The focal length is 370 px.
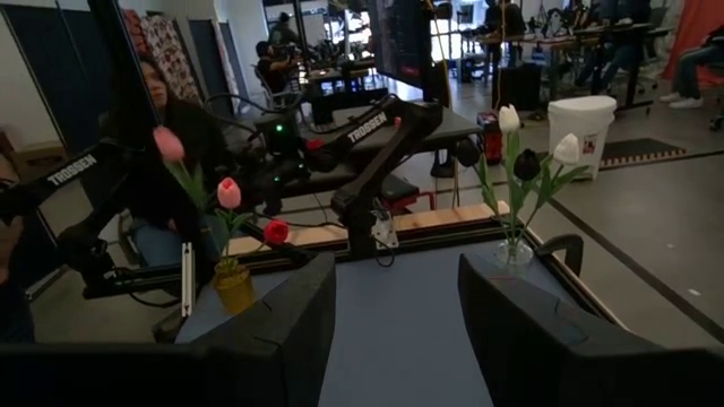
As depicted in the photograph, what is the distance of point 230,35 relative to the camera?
15.791ft

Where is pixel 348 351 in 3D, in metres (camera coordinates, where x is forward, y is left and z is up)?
(0.606, 0.026, -0.240)

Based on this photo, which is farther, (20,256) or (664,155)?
(664,155)

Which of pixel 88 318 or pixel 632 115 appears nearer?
pixel 88 318

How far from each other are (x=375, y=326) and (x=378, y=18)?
1099 mm

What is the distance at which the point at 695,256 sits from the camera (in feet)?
6.386

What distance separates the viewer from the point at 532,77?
173.08 inches

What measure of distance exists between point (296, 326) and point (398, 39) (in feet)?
4.097

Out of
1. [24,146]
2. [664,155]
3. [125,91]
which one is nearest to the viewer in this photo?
[125,91]

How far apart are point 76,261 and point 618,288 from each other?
2159 millimetres

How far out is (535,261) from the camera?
750 mm

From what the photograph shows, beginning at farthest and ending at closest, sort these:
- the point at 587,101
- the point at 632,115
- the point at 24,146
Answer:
the point at 632,115
the point at 24,146
the point at 587,101

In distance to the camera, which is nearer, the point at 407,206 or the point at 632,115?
the point at 407,206

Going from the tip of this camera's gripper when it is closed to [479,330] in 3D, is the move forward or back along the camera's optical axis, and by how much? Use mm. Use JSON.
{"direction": "back", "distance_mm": 20}

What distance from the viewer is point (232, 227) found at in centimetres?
60.4

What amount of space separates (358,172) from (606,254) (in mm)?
1682

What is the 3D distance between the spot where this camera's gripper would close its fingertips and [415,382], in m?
0.495

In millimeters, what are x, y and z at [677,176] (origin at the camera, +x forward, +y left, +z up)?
(2734, -2346, 214)

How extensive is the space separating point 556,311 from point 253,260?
0.857 metres

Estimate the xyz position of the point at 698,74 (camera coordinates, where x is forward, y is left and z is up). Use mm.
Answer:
(3846, -3520, 1386)

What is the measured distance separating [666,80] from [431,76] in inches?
204.45

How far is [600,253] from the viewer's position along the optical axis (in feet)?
6.782

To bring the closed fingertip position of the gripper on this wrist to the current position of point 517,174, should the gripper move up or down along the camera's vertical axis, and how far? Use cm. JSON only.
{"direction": "up", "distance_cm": 6.0}

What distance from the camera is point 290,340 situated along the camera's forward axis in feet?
0.199

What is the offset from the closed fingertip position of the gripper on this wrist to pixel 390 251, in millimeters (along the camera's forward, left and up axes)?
(726, -48, -86)

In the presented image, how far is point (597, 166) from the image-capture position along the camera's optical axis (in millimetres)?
2899

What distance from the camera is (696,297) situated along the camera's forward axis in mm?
1695
